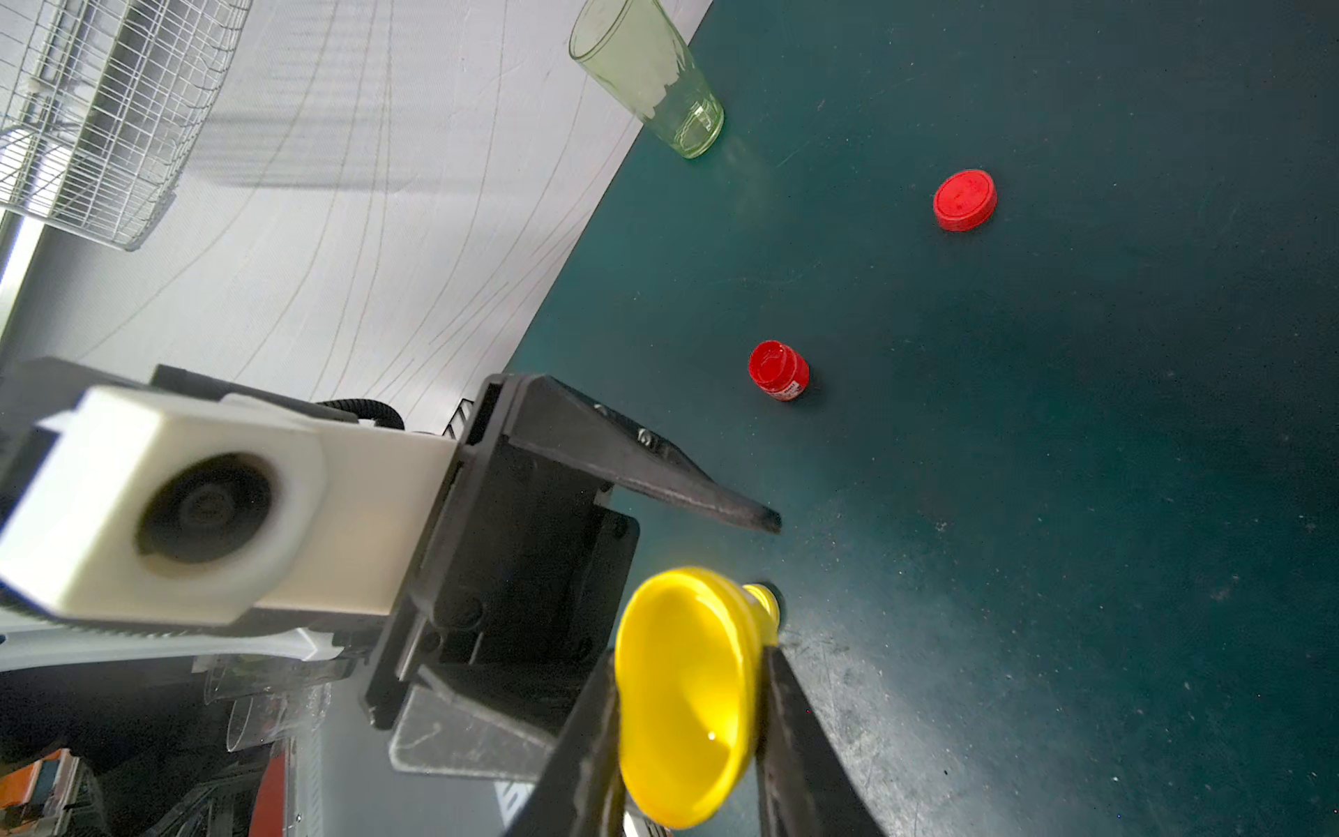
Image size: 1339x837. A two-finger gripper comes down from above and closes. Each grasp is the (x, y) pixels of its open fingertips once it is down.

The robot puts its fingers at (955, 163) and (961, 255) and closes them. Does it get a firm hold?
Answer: Yes

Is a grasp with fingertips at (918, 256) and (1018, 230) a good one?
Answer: No

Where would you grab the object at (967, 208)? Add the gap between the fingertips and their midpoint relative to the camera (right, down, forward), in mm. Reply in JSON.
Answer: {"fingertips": [[918, 225], [1017, 183]], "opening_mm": 55, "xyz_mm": [180, -120, 298]}

